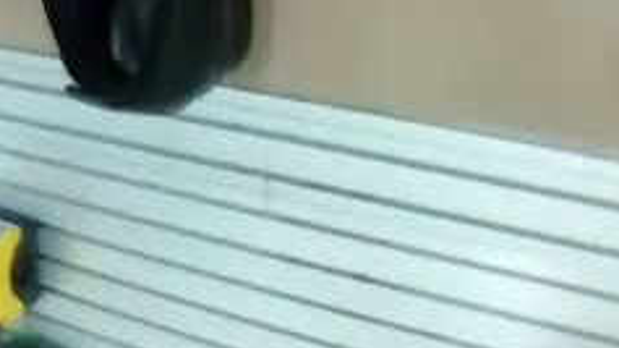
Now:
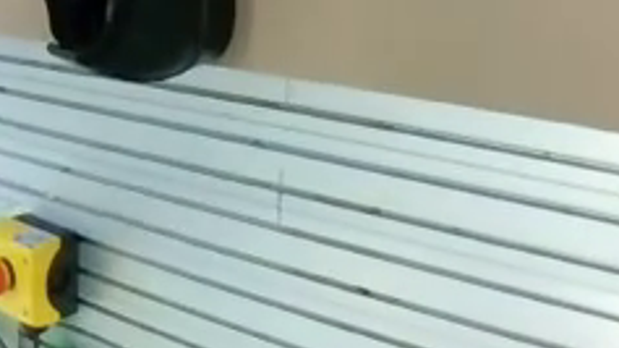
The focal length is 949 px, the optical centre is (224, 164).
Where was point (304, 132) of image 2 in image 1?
[291, 116]
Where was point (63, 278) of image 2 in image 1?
[26, 268]
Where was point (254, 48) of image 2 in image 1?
[272, 64]
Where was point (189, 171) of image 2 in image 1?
[161, 156]
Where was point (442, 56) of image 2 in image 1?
[495, 80]
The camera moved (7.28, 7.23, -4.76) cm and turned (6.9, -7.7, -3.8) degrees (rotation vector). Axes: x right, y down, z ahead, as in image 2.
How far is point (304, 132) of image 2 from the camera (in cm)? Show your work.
In image 1: (291, 116)
Lens distortion: small
With the camera's turn undone = (291, 116) rotated by (-6.9, 7.7, 3.8) degrees = (421, 240)
Parallax in x = 421 - 304 = 117 px
Pixels from centre = 421 - 224 = 197 px
Depth = (focal length · move right - pixels from centre · move ahead) / parallax = (949 · 7.28 - 197 · (-4.76)) / 117 = (6908.72 - (-937.72)) / 117 = 7846.44 / 117 = 67.1 cm
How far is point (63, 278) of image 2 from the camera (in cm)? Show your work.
In image 1: (26, 268)
Lens distortion: small
With the camera's turn undone = (26, 268) rotated by (-6.9, 7.7, 3.8) degrees = (143, 373)
Parallax in y = 373 - 278 = 95 px
Pixels from centre = 373 - 164 = 209 px
Depth = (focal length · move down - pixels from centre · move ahead) / parallax = (949 · 7.23 - 209 · (-4.76)) / 95 = (6861.27 - (-994.84)) / 95 = 7856.11 / 95 = 82.7 cm
